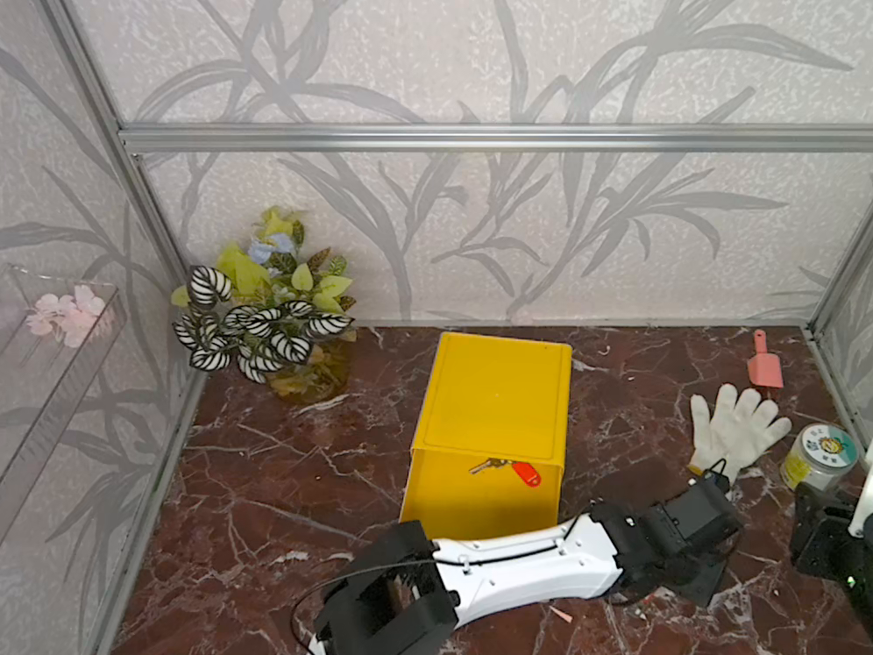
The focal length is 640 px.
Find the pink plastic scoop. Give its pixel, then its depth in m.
(766, 372), 1.132 m
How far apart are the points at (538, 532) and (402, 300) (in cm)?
74.7
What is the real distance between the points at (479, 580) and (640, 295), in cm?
84.1
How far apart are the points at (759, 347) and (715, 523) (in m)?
0.659
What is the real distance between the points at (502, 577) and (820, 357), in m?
0.968
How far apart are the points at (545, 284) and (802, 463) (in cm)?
53.2
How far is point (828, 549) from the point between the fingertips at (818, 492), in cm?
10.4
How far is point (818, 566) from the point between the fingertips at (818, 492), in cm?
10.6
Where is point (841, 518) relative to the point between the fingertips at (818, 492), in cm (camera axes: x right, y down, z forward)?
-3.2, 0.6, -10.1
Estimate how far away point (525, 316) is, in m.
1.258
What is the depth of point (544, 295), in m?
1.227
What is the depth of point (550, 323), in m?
1.242
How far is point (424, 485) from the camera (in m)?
0.835
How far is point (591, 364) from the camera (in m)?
1.176
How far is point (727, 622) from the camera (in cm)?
87.9
